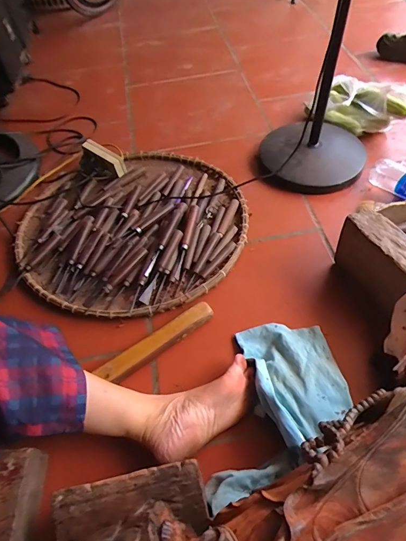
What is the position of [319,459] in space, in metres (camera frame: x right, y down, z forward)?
(0.113, 0.183, 0.343)

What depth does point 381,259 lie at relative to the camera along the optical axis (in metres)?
0.62

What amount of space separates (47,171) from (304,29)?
4.007 feet

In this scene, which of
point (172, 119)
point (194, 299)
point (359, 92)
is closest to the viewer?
point (194, 299)

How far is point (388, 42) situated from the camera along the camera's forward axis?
1290 millimetres

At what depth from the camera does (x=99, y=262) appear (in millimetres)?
794

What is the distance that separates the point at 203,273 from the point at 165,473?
393mm

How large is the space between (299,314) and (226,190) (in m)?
0.37

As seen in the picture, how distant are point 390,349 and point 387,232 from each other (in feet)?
0.67

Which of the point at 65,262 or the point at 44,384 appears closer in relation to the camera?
the point at 44,384

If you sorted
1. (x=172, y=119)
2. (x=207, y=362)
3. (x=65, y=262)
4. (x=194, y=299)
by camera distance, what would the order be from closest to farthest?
(x=207, y=362)
(x=194, y=299)
(x=65, y=262)
(x=172, y=119)

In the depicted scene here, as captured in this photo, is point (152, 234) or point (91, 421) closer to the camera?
point (91, 421)

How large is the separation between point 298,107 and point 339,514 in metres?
1.08

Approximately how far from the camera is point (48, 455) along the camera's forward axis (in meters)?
0.57

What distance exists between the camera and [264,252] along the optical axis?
0.81m

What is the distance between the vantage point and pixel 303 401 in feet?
1.81

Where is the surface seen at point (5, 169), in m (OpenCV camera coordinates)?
(-0.545, -0.278, 1.053)

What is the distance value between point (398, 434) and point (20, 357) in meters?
0.48

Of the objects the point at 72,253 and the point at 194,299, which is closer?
the point at 194,299

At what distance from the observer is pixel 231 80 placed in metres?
1.28

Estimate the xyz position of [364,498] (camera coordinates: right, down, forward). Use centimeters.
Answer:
(14.6, 20.7, 31.7)

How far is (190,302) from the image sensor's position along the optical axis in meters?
0.73

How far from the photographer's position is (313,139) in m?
0.93
